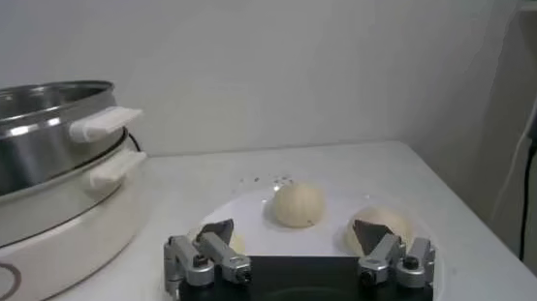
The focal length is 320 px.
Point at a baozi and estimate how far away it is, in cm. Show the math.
Pixel: (299, 204)
Endpoints: (272, 205), (325, 205)
Apparent span = 325 − 272 = 53 px
Real span ≈ 7.9 cm
Distance = focal length × real span ÷ apparent span = 320 × 7.9 ÷ 53 = 47.7 cm
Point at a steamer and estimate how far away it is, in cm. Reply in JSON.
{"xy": [40, 127], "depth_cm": 31.8}
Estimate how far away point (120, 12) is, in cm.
65.5
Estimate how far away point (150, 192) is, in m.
0.604
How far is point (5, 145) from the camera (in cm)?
29.9
